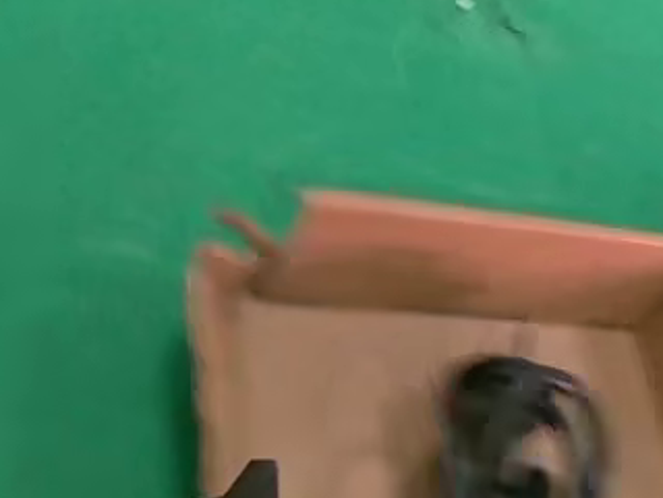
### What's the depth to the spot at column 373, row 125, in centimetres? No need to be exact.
About 35 cm from the camera.

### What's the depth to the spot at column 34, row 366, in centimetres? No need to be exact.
About 25 cm from the camera.

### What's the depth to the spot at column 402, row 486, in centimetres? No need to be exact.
About 27 cm from the camera.

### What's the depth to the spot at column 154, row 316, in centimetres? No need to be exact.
About 27 cm from the camera.

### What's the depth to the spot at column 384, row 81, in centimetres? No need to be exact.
About 37 cm from the camera.

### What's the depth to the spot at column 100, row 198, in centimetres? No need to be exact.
About 29 cm from the camera.

